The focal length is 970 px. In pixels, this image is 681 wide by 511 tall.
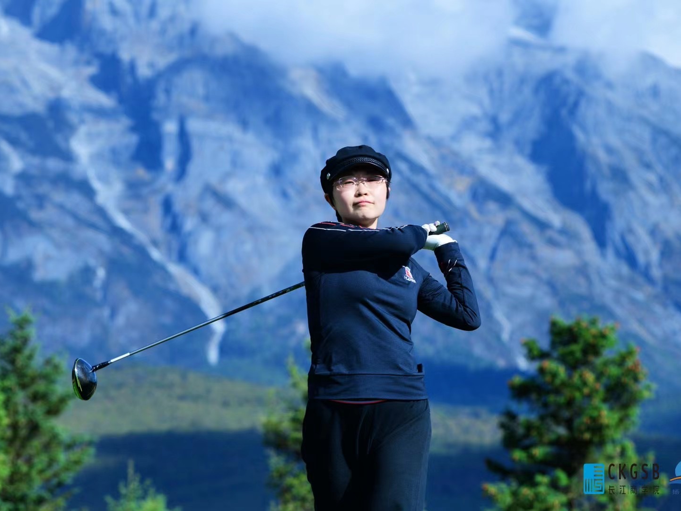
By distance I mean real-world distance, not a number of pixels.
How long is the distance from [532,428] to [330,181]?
1006 inches

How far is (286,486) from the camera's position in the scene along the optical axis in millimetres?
53699

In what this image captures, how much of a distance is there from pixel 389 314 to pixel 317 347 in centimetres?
41

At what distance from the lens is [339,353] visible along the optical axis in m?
4.89

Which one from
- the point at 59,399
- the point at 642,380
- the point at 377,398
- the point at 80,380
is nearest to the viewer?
the point at 377,398

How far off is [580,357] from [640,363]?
1944mm

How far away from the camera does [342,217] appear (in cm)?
546

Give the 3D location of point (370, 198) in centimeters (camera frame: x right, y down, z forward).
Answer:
(16, -31, 529)

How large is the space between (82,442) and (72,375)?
46755 mm

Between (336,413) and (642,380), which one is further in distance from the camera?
(642,380)

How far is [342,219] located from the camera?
18.0ft

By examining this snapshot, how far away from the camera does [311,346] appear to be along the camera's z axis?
16.5ft

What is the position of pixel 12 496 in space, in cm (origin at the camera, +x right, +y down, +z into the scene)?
(-1509, 1105, 4439)

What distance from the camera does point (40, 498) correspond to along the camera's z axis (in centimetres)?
4555

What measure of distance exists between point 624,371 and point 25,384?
30.4m

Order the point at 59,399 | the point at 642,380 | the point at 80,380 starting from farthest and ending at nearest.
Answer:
the point at 59,399 → the point at 642,380 → the point at 80,380

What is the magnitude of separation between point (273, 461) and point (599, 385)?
30508 millimetres

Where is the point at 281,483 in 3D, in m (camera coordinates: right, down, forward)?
(-3.35, 12.87, 54.73)

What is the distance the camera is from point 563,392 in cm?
2900

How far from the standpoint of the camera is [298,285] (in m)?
5.52

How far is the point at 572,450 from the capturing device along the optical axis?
2915 centimetres

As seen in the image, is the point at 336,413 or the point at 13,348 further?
the point at 13,348

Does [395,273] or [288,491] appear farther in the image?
[288,491]
